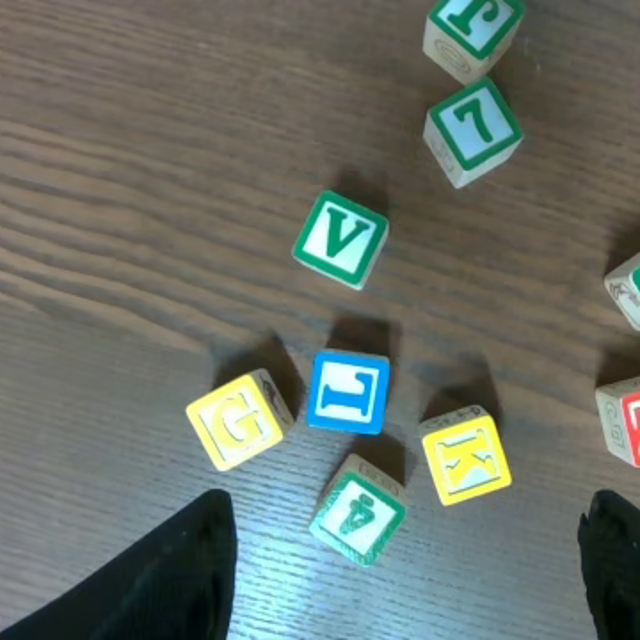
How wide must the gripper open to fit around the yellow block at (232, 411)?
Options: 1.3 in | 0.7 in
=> 1.3 in
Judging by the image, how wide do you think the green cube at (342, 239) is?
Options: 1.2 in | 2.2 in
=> 1.2 in
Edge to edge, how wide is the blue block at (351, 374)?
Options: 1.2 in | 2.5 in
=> 1.2 in
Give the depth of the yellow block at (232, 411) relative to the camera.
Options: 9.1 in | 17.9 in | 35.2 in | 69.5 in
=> 9.1 in
